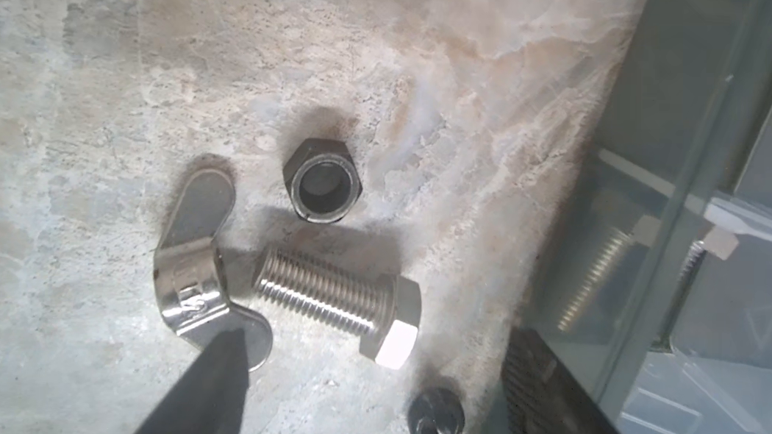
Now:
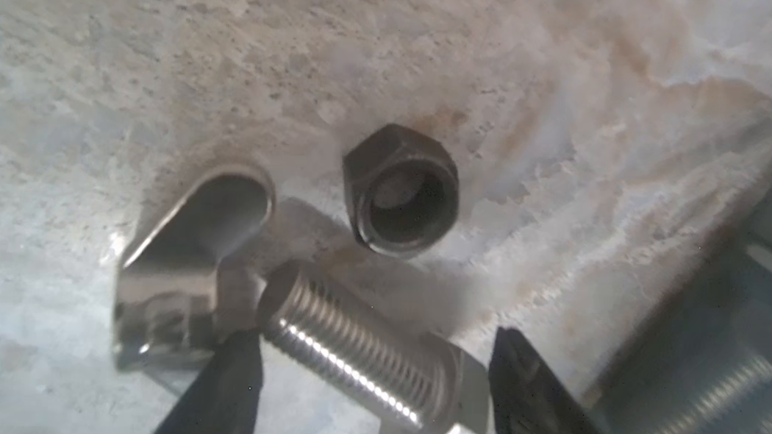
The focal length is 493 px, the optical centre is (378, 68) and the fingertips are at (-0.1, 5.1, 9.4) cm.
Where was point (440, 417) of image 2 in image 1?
[385, 319]
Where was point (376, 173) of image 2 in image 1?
[301, 174]
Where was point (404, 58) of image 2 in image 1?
[302, 95]
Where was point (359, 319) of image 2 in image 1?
[316, 271]
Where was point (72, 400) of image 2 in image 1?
[152, 374]
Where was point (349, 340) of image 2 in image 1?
[313, 286]
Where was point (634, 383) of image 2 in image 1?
[548, 274]
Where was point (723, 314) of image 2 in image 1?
[591, 205]
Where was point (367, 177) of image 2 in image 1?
[296, 177]
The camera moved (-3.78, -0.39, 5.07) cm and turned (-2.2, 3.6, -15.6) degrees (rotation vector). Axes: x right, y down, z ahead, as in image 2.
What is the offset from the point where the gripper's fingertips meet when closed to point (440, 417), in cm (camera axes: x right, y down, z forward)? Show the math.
Match in image 1: (385, 319)
Lens distortion: small
Corrected for the turn = (385, 319) rotated by (2.2, -3.6, 15.6) degrees = (290, 286)
Disparity in x = 290 − 440 = -150 px
Pixels from centre = 290 − 378 = -88 px
Depth = (focal length × move right − pixels from centre × move ahead) / disparity = (493 × (-3.78) − (-88) × 5.07) / (-150) = (-1863.54 − (-446.16)) / (-150) = -1417.38 / (-150) = 9.4 cm
Right of the camera ≈ 1.2 cm
Down from the camera ≈ 6.2 cm
Offset = (right, down, depth) − fingertips = (1.2, 6.2, 9.4) − (-0.1, 5.1, 9.4) = (1.3, 1.1, 0.0) cm
Between the fingers? yes
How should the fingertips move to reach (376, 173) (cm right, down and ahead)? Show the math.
Match in image 1: (301, 174)
Lens distortion: small
Corrected for the turn = (301, 174) rotated by (2.2, -3.6, 15.6) degrees = (246, 127)
Disparity in x = 246 − 376 = -130 px
Pixels from centre = 246 − 378 = -132 px
Depth = (focal length × move right − pixels from centre × move ahead) / disparity = (493 × (-3.78) − (-132) × 5.07) / (-130) = (-1863.54 − (-669.24)) / (-130) = -1194.3 / (-130) = 9.2 cm
Right of the camera ≈ 0.0 cm
Down from the camera ≈ 1.8 cm
Offset = (right, down, depth) − fingertips = (0.0, 1.8, 9.2) − (-0.1, 5.1, 9.4) = (0.1, -3.3, -0.2) cm
Between the fingers? no
